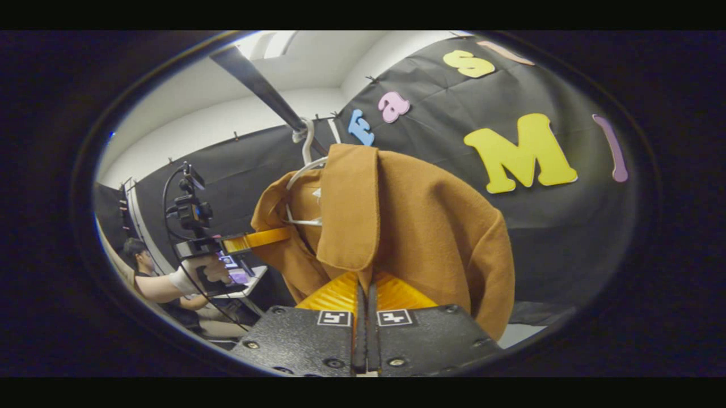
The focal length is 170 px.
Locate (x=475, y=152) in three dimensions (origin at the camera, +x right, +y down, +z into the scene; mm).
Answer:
(416, -273, 481)

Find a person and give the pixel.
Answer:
(142, 260)

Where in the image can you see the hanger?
[306,155]

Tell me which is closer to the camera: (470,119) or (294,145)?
(470,119)

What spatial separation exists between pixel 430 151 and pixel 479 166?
0.728 feet

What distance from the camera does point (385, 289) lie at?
4.10 inches

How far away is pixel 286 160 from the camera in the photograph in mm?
1168

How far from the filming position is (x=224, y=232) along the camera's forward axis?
1.118 metres

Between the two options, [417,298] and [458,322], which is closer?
[458,322]

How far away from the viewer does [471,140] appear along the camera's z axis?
44.8cm

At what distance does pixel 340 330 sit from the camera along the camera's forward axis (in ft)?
0.190

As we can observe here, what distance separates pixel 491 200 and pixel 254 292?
1776 millimetres

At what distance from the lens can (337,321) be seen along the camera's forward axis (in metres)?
0.065

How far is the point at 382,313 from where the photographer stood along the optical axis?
0.071 metres

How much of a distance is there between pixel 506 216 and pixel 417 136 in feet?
1.760

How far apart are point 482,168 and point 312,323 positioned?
0.695 meters

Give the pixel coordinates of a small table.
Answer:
(256, 280)

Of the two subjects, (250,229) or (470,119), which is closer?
(470,119)

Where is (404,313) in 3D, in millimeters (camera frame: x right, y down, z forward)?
(20, 53, 69)

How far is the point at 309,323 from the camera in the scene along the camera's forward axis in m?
0.061
